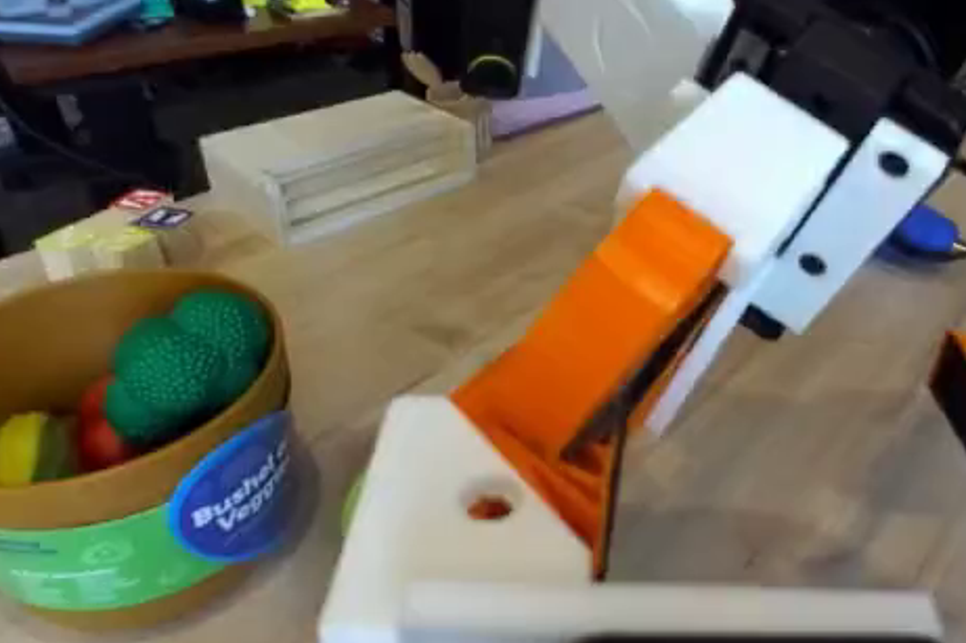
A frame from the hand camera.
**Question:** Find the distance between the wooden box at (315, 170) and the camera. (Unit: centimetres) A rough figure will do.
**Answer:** The camera is 58cm from the wooden box at (315, 170).

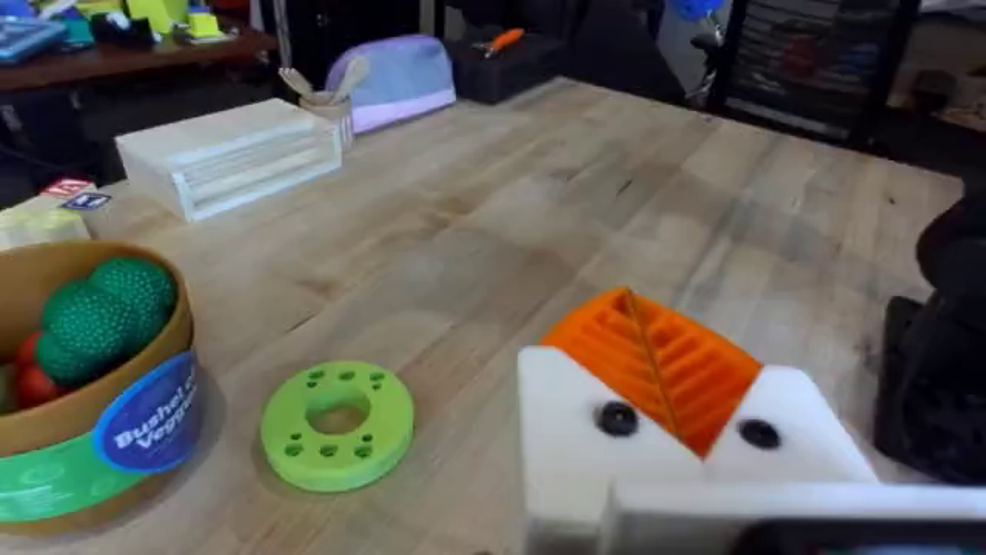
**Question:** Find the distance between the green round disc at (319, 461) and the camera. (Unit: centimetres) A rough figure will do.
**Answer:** The camera is 31cm from the green round disc at (319, 461).

